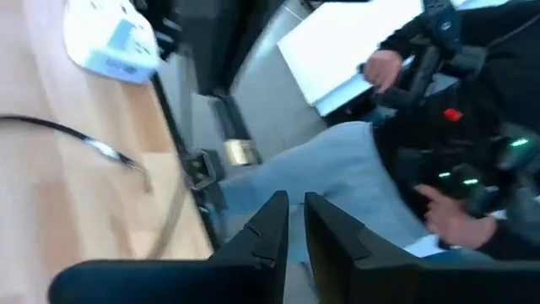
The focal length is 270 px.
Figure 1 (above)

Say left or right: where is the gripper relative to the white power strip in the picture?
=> Right
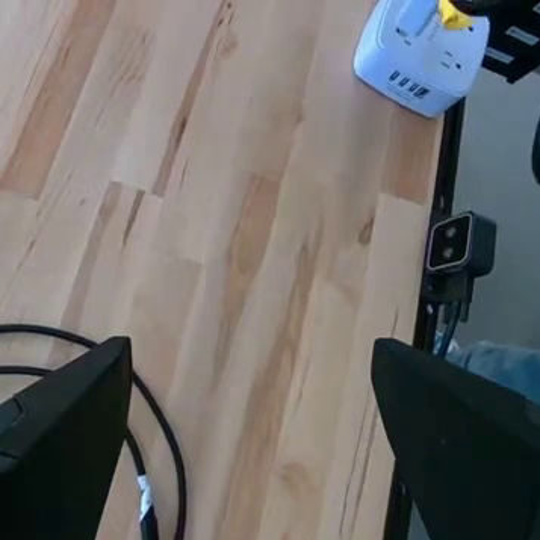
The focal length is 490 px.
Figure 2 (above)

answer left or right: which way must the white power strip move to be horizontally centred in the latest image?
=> Left
